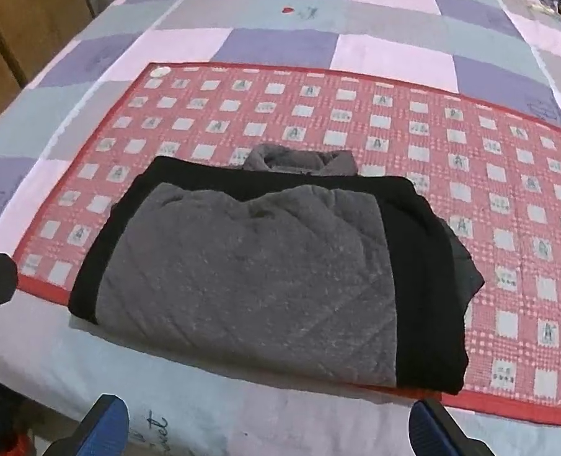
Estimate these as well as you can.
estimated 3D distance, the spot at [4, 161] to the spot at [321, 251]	87 cm.
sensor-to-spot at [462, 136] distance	72 cm.
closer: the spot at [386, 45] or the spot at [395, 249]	The spot at [395, 249].
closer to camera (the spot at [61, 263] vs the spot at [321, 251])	The spot at [321, 251].
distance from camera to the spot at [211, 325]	46 cm.
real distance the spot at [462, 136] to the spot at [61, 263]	81 cm.
